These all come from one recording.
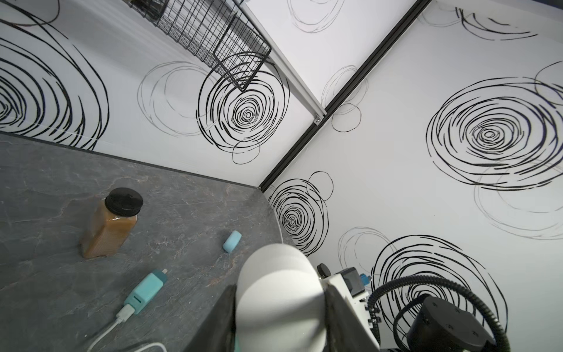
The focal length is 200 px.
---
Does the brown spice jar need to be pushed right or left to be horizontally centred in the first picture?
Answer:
right
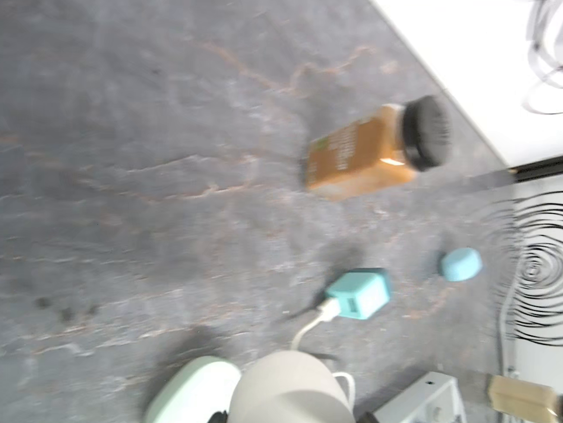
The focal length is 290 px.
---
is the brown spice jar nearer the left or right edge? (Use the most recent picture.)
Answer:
right
